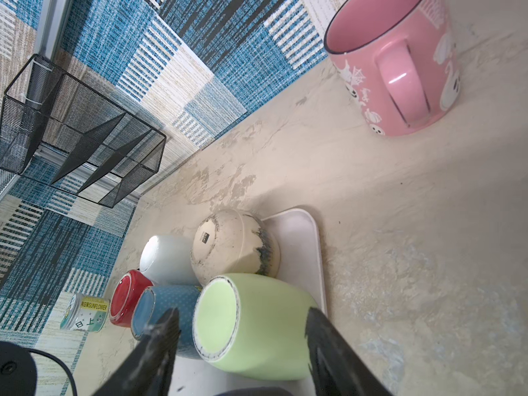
Query: Relative to my fingertips, how far to the side is the tray at pixel (197, 378)?
Result: 6.3 centimeters to the left
Query: Which one is the hand closer to, the pink mug at pixel (388, 43) or the pale green mug at pixel (251, 310)?
Result: the pale green mug
Query: How much approach distance remains between the fingertips and the tray at pixel (197, 378)?
Result: 10.3 centimeters
Query: What's the gripper-frame vertical offset between the gripper's line and the tray at pixel (197, 378)?
Result: 25.2 centimeters down
